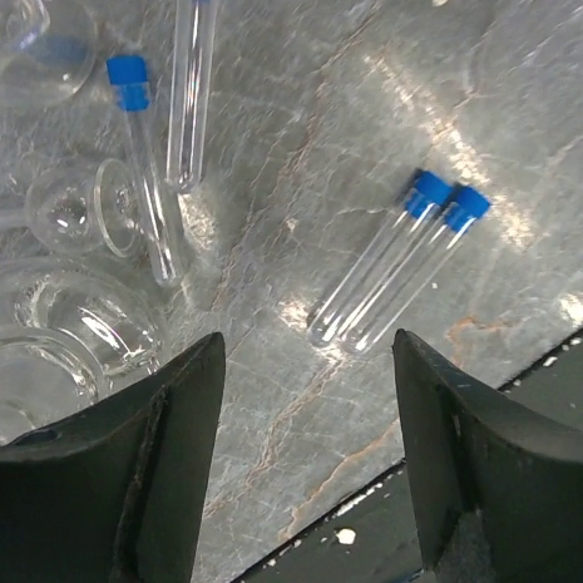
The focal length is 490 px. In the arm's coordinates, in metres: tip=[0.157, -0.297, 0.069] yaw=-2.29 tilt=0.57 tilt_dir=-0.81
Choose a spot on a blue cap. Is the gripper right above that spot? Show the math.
Blue cap: at (470, 206)
Going straight down, the gripper lands at: (302, 284)
Error right in the image ≈ 0.065 m
Error up in the image ≈ 0.034 m
Image right, in the arm's axes = (cos(yaw), sin(yaw)) = (cos(-2.29), sin(-2.29)) = (-0.659, -0.752)
Image up, in the arm's axes = (-sin(yaw), cos(yaw)) = (0.752, -0.659)
Move = error right × image right + error up × image up = 0.065 × (-0.659, -0.752) + 0.034 × (0.752, -0.659) = (-0.017, -0.071) m
New position = tip + move = (0.157, -0.297) + (-0.017, -0.071) = (0.140, -0.368) m
Length of the move = √((-0.017)² + (-0.071)²) = 0.073 m
Lined up (within 0.02 m)? 0.073 ≥ 0.02, so no
